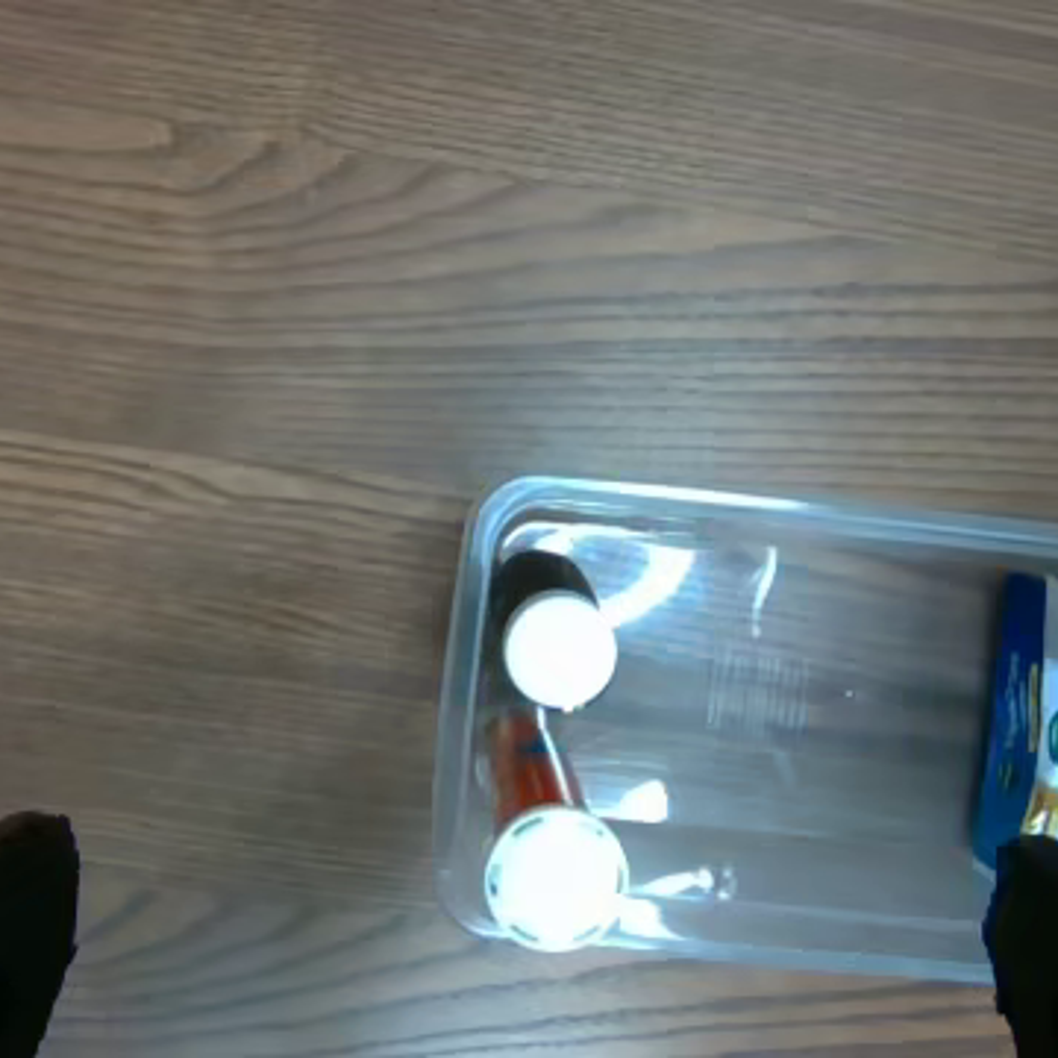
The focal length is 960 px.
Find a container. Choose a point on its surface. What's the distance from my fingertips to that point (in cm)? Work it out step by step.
Where the fingertips would meet: pixel (521, 870), depth ≈ 9.5 cm
Container: pixel (771, 750), depth ≈ 37.0 cm
Forward = object depth - fingertip depth = 37.0 - 9.5 = 27.5 cm
Right of the fingertips ≈ 9.4 cm
Down from the fingertips ≈ 5.1 cm
Distance = √(forward² + right² + down²) = √(27.5² + 9.4² + 5.1²) = 29.5 cm
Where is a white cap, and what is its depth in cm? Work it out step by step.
Pixel: (556, 862)
Edges: (556, 806), (556, 950)
Apparent span = 950 - 806 = 144 px
Actual span ≈ 2.6 cm
Depth = focal length × actual span / apparent span = 960 × 2.6 / 144 = 17.3 cm
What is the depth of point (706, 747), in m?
0.37
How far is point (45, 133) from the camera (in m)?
0.35
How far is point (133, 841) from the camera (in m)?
0.35
